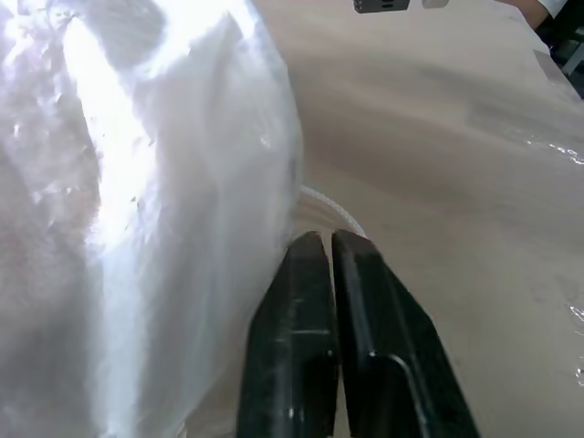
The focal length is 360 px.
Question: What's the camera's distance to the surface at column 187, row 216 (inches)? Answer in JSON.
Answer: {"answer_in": 2.7}

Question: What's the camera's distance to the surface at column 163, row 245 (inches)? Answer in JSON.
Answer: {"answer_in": 2.5}

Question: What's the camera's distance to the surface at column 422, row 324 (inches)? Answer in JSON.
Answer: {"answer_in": 2.5}

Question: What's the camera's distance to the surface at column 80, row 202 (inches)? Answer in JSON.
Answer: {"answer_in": 2.8}

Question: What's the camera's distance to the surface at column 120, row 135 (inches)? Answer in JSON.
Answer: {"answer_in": 2.9}

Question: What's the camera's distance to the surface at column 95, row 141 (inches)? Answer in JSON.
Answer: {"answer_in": 2.9}

